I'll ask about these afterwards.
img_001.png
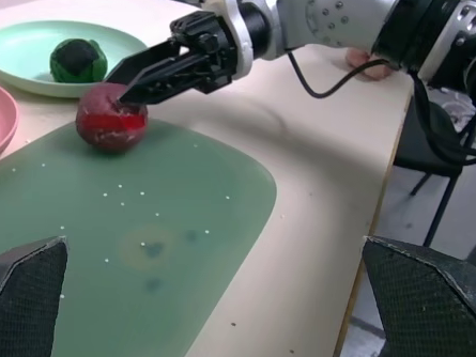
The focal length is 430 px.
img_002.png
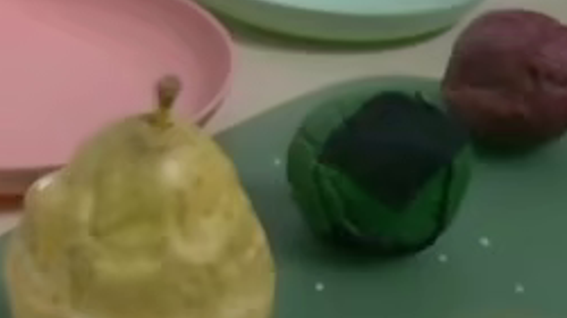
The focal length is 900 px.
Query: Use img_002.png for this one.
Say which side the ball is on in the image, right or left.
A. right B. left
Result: A.
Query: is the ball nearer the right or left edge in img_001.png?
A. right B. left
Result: B.
